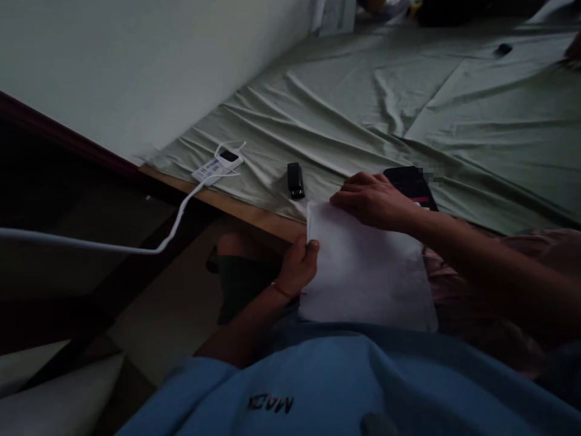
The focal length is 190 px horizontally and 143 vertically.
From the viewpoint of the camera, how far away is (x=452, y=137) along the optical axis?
46.2 cm

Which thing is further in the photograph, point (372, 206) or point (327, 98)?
point (327, 98)

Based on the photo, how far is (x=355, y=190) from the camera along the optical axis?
0.290 metres

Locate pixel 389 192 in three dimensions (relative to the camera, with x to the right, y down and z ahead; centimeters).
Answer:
(14.3, -4.8, 26.8)

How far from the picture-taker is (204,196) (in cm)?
54.0

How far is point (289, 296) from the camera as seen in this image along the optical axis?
308 millimetres

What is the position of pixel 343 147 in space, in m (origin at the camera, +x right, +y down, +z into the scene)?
(0.145, -0.255, 0.519)

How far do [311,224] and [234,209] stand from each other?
0.805 feet

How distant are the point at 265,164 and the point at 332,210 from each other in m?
0.304

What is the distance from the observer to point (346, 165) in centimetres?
48.3

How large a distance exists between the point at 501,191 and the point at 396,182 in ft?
0.664

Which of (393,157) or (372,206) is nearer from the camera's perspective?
(372,206)

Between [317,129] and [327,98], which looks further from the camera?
[327,98]

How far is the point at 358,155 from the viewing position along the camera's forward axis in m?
0.498

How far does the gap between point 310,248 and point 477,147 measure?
510 mm

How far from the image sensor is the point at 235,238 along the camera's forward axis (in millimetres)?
561

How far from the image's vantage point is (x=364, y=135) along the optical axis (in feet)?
1.702

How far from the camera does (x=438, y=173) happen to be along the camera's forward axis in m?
0.404

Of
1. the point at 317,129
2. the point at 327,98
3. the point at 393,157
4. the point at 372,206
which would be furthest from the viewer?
the point at 327,98

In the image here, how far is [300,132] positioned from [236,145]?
202 millimetres

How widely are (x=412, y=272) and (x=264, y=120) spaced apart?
69.0cm

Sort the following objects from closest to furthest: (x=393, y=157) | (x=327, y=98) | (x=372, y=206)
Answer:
(x=372, y=206)
(x=393, y=157)
(x=327, y=98)

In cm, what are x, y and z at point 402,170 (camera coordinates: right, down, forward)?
(26.7, -14.9, 44.7)
